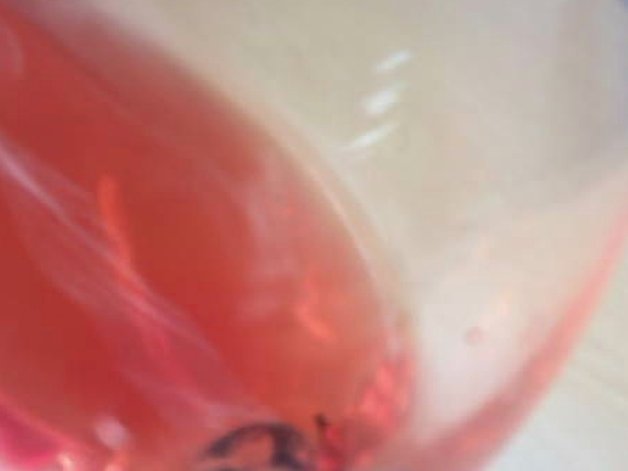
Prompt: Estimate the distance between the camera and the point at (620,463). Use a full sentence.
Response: The z-distance from the camera to the point at (620,463) is 0.29 m.

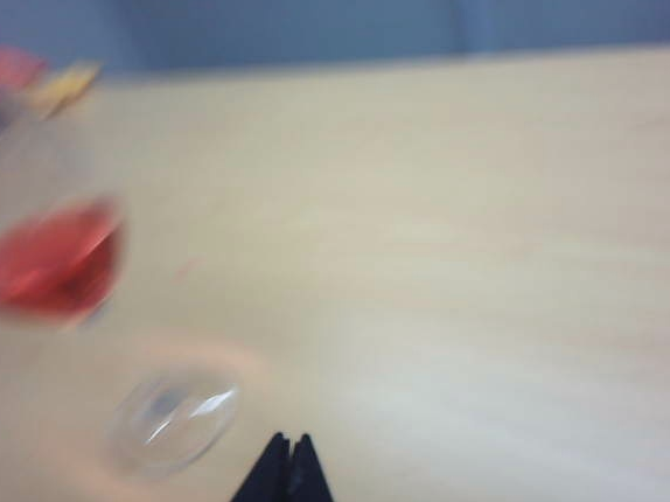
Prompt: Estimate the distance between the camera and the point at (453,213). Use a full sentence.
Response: The z-distance from the camera to the point at (453,213) is 0.43 m.

